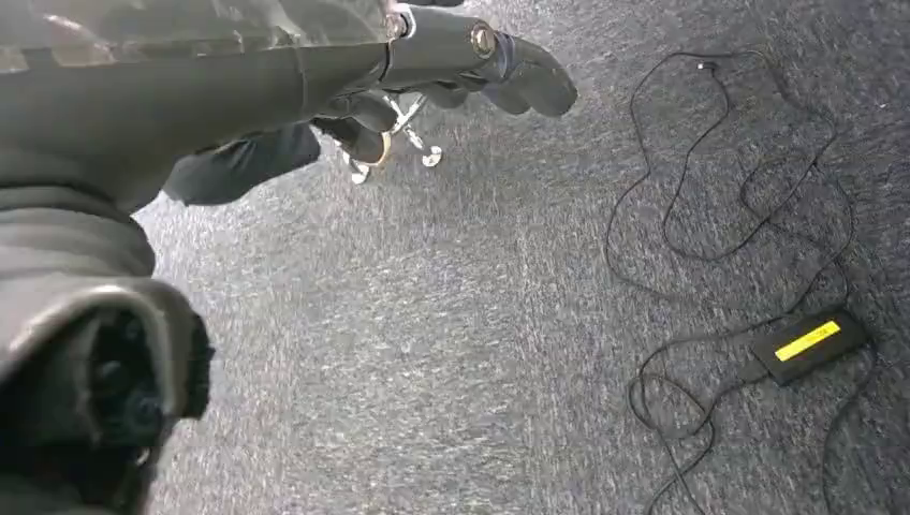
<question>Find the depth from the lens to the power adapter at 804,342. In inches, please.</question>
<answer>Roughly 21.8in.</answer>
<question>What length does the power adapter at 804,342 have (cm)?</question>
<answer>That's around 11.5cm.</answer>
